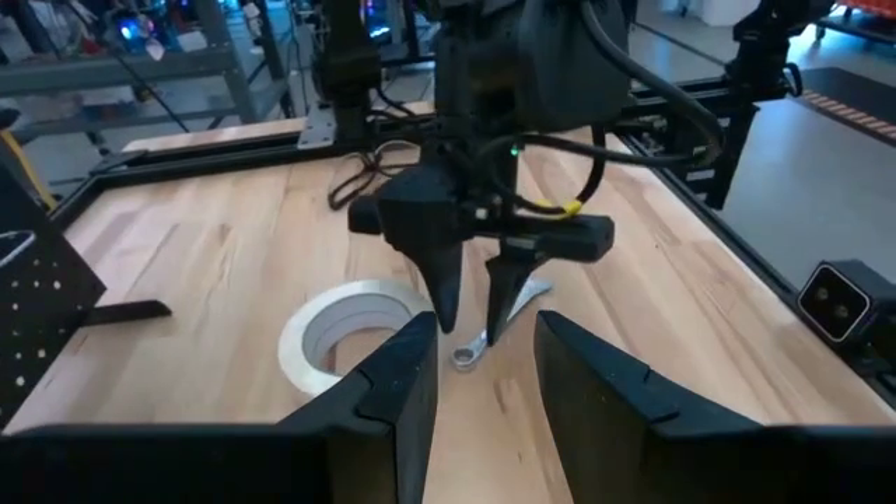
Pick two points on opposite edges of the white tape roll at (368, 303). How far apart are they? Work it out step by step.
Physical size ≈ 10.5 cm
Edge pixels: (284, 371), (396, 283)
Apparent size = √((396 − 284)² + (371 − 283)²) = 142 px
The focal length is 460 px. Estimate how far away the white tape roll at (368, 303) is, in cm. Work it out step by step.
Depth = focal length × physical size ÷ apparent size = 460 × 10.5 ÷ 142 = 34.0 cm
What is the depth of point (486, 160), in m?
0.259
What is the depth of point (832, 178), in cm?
182.3
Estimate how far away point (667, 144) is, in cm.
69.9
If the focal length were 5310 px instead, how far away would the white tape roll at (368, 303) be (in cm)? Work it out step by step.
Depth = focal length × physical size ÷ apparent size = 5310 × 10.5 ÷ 142 = 392.6 cm
